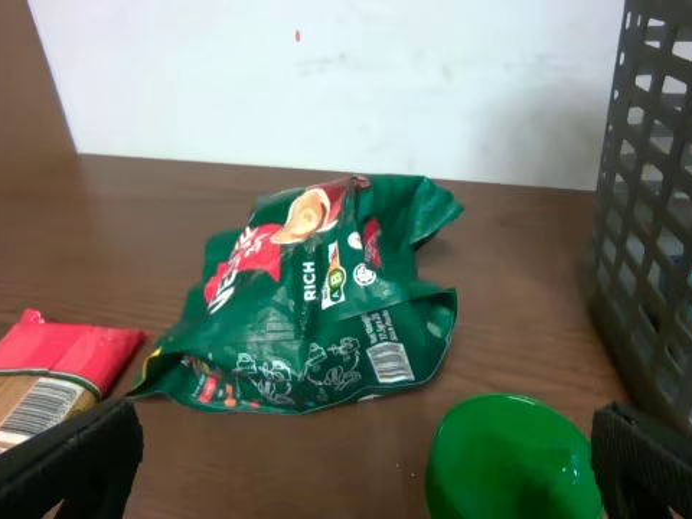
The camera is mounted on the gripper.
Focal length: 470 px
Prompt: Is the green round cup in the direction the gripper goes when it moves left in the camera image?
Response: no

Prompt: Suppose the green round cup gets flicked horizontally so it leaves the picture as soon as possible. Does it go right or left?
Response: right

